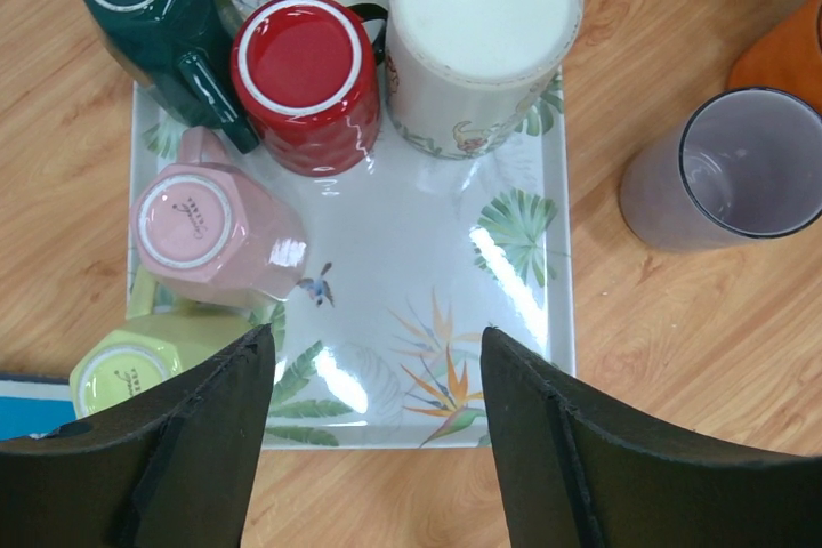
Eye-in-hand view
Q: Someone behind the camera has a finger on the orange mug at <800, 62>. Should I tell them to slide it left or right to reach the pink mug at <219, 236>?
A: left
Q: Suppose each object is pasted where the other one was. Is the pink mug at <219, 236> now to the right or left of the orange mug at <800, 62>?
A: right
